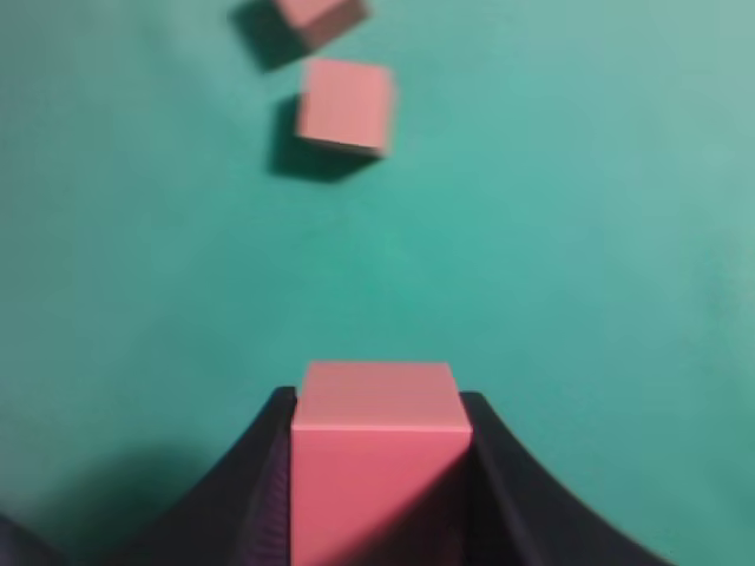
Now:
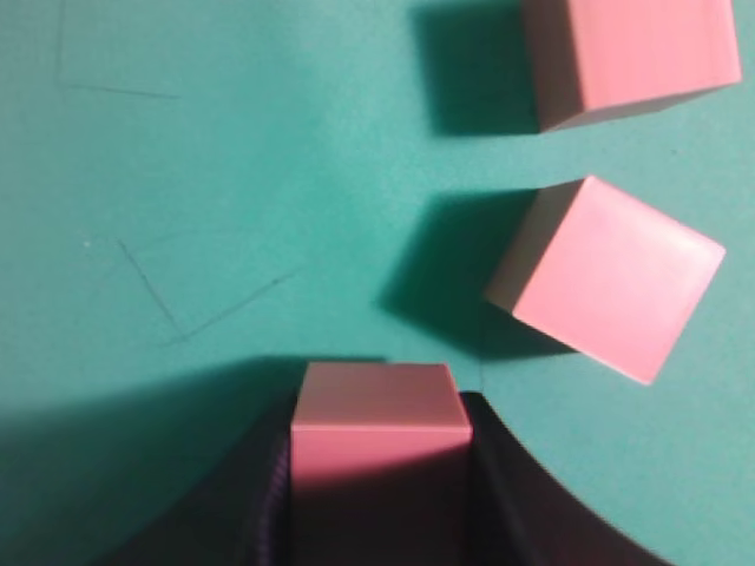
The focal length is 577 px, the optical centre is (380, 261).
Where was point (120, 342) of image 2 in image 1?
[143, 233]
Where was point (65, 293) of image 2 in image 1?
[109, 217]
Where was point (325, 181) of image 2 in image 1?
[214, 115]
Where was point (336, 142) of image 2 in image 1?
[213, 93]
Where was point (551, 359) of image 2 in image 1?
[362, 167]
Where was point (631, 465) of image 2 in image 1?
[425, 209]
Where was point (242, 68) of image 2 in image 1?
[156, 74]
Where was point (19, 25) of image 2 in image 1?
[48, 94]
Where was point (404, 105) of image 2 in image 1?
[240, 62]
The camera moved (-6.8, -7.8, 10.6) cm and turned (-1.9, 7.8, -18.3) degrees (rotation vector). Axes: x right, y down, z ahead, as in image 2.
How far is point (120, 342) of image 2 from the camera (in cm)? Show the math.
In image 1: (143, 233)
Lens distortion: small
Without the rotation = (143, 233) rotated by (1.9, -7.8, 18.3) degrees = (71, 120)
Parallax in y = 120 − 342 = -222 px
Pixels from centre = 120 − 261 = -141 px
Depth = (focal length × move down − pixels from centre × move ahead) / parallax = (577 × (-7.8) − (-141) × 10.6) / (-222) = (-4500.6 − (-1494.6)) / (-222) = -3006 / (-222) = 13.5 cm
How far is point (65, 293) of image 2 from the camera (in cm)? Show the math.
In image 1: (109, 217)
Lens distortion: small
Without the rotation = (109, 217) rotated by (1.9, -7.8, 18.3) degrees = (39, 91)
Parallax in y = 91 − 293 = -202 px
Pixels from centre = 91 − 261 = -170 px
Depth = (focal length × move down − pixels from centre × move ahead) / parallax = (577 × (-7.8) − (-170) × 10.6) / (-202) = (-4500.6 − (-1802)) / (-202) = -2698.6 / (-202) = 13.4 cm
